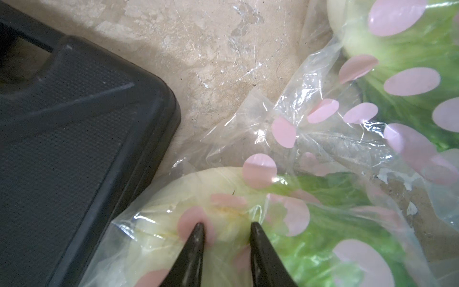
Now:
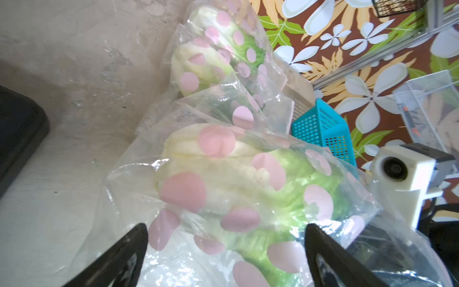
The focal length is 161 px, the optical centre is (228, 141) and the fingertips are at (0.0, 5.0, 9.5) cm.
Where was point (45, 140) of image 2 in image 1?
[177, 131]
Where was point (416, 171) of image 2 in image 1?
out of view
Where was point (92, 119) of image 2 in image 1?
[219, 104]
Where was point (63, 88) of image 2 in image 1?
[192, 66]
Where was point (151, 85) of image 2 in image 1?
[288, 47]
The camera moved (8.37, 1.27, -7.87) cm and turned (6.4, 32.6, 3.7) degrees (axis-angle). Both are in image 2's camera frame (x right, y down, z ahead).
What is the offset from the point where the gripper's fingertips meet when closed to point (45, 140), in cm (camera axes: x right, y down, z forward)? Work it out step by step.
In image 1: (177, 131)
Lens distortion: small
With the camera's turn undone = (177, 131) rotated by (-6.4, -32.6, -3.7) degrees = (35, 158)
Shift in y = 158 - 140 = 18 px
Pixels from centre = 158 - 141 = 17 px
Depth = (focal length · move down - pixels from centre · move ahead) / shift = (161 · 1.27 - 17 · (-7.87)) / 18 = (204.47 - (-133.79)) / 18 = 338.26 / 18 = 18.8 cm
Right of the camera ≈ -21.5 cm
Down from the camera ≈ -0.2 cm
Offset = (right, down, depth) - fingertips = (-21.5, -0.2, 18.8) - (0.0, 5.0, 9.5) = (-21.5, -5.2, 9.3) cm
Is that point where the fingertips would close? no
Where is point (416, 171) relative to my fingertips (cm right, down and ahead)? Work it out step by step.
In image 1: out of view, so can't triangulate
Depth by eye ≈ 13.4 cm
Right of the camera ≈ 15.7 cm
Down from the camera ≈ 2.3 cm
Offset = (right, down, depth) - fingertips = (15.7, 2.3, 13.4) - (0.0, 5.0, 9.5) = (15.7, -2.7, 3.9) cm
Is that point where the fingertips would close? no
